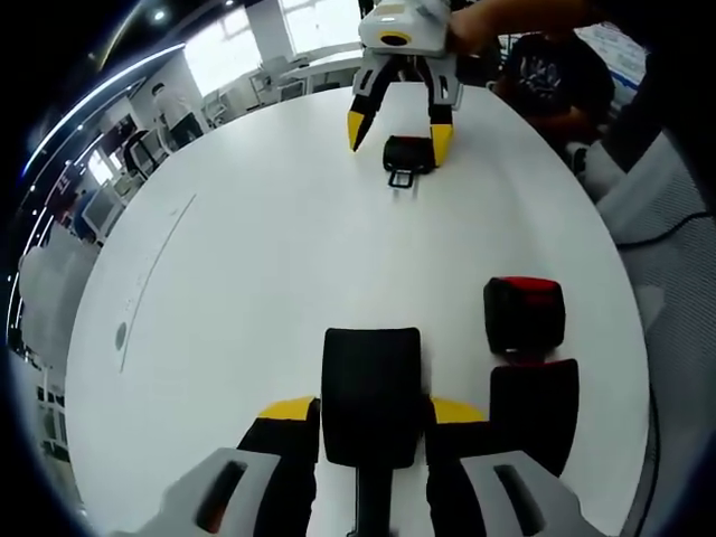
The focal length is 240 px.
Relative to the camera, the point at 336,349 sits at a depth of 0.115 metres.
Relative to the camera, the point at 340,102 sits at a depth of 0.381 metres.
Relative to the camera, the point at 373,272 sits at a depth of 0.172 metres.
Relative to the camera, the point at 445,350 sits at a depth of 0.138 metres.
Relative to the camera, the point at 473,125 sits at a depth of 0.269 metres.
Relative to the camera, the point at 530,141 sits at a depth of 0.243 metres.
